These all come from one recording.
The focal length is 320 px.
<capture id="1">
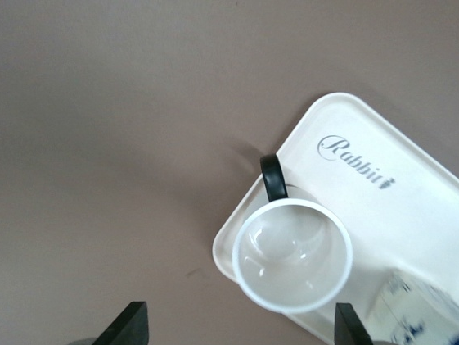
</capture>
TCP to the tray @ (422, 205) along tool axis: 7 inches
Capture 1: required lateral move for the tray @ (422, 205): right
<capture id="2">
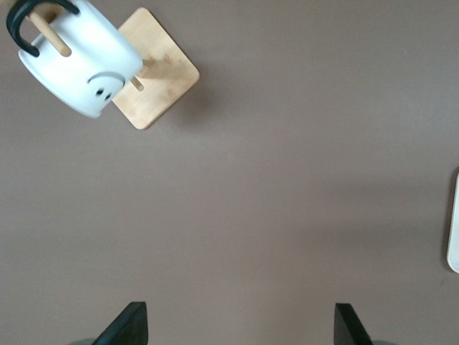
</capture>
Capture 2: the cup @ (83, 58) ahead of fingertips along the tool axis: 6 inches
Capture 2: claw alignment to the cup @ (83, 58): left: 6 inches, then up: 7 inches
